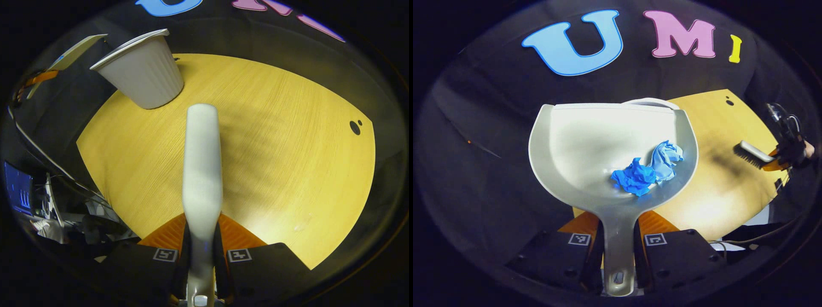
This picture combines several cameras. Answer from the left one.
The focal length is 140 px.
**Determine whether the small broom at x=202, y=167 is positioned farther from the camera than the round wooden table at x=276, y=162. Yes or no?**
no

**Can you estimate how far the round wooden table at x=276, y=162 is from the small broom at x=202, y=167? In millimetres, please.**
189 mm

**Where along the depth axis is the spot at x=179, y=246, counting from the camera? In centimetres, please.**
7.4 cm

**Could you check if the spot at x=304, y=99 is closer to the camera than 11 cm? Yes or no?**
no

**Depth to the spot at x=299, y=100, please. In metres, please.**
0.260 m

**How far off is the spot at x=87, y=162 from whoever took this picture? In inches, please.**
13.9 in

